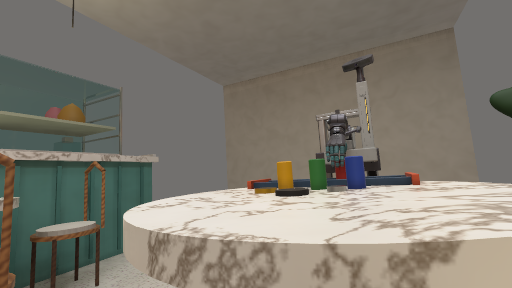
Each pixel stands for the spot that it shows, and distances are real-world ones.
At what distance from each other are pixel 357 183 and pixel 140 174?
9.640ft

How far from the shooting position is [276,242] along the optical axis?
236 mm

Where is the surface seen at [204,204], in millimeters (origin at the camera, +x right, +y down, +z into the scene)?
(-125, 147, 582)

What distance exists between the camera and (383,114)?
538.0 cm

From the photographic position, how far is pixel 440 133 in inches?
192.30

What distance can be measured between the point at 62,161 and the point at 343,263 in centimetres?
287.5

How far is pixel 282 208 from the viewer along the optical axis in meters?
0.448

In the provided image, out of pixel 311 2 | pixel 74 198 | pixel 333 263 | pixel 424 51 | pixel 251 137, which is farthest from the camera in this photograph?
pixel 251 137

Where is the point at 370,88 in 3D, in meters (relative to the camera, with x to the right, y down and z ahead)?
(2.645, -1.282, 5.543)

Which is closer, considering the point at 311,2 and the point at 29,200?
the point at 29,200

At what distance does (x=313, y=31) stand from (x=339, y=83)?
5.245 ft

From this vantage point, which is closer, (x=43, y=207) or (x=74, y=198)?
(x=43, y=207)

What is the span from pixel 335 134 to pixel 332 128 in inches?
2.02

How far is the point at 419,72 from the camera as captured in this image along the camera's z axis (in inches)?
202.06

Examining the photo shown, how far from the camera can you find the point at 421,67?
512.3 cm

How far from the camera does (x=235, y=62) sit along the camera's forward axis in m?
5.920

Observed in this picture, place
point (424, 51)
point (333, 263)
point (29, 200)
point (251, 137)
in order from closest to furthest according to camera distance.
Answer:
point (333, 263) → point (29, 200) → point (424, 51) → point (251, 137)

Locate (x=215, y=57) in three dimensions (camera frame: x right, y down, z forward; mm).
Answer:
(-947, -2022, 5608)

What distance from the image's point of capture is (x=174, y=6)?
12.643ft

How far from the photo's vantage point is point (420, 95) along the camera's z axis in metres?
5.091

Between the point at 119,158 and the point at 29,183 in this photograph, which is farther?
the point at 119,158

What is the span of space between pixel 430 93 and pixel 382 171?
1.890m

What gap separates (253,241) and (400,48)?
6.413 metres
